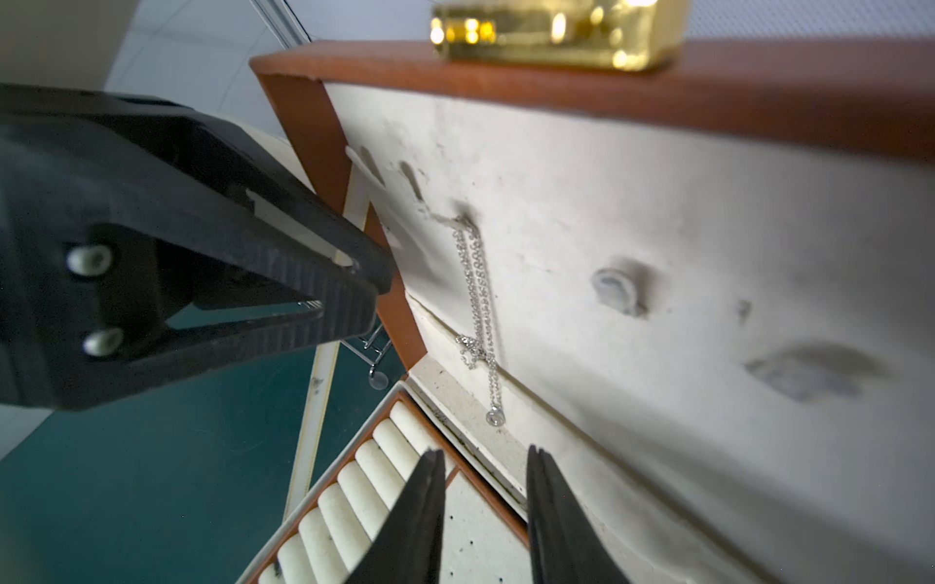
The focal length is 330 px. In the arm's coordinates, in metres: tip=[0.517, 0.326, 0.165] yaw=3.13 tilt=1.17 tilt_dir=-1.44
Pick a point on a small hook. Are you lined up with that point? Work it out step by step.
Small hook: at (462, 219)
Going straight down, the gripper lands at: (552, 524)
Error right in the picture ≈ 0.007 m, ignoring height (the point only appears left of the landing spot because of the viewpoint)
Error up in the picture ≈ 0.058 m
Picture right, in the arm's axes = (cos(yaw), sin(yaw)) = (cos(3.13), sin(3.13)) = (-1.000, 0.012)
Picture up, in the arm's axes = (-sin(yaw), cos(yaw)) = (-0.012, -1.000)
Move = error right * picture right + error up * picture up = 0.007 * (-1.000, 0.012) + 0.058 * (-0.012, -1.000) = (-0.008, -0.058) m
Goal = tip + move = (0.517, 0.326) + (-0.008, -0.058) = (0.509, 0.268) m
Length of the move = sqrt((-0.008)^2 + (-0.058)^2) = 0.059 m
Lined up (within 0.02 m)? 0.059 >= 0.02, so no
